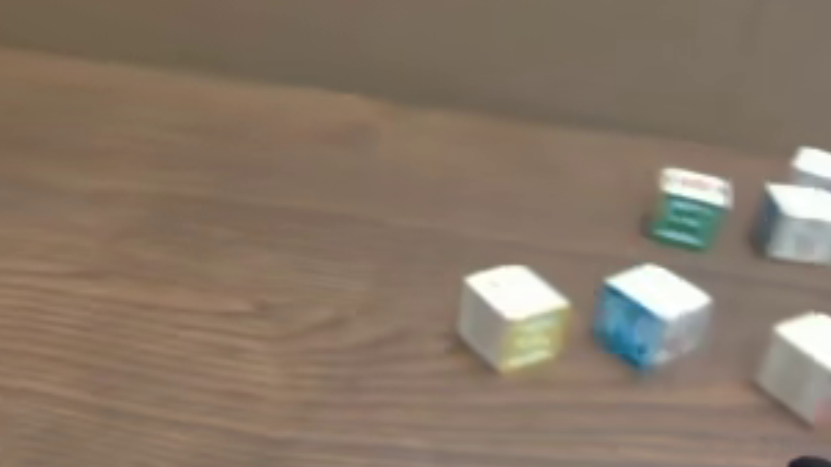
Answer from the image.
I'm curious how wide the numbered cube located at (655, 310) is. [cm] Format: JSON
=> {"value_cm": 4.8}
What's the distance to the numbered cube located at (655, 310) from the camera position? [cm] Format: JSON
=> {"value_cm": 37.4}
